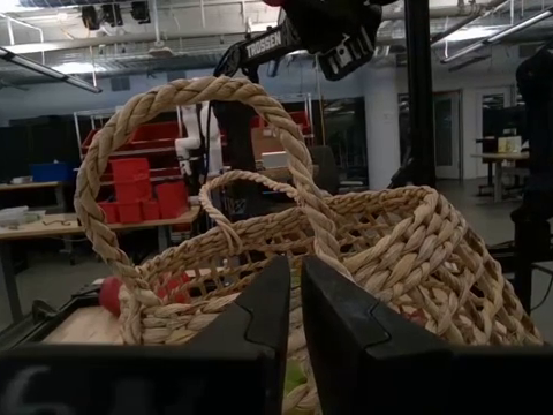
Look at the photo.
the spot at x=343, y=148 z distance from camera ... 462 cm
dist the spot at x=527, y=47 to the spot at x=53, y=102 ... 597 cm
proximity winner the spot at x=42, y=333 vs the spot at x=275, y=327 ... the spot at x=275, y=327
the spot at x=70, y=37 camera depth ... 390 cm
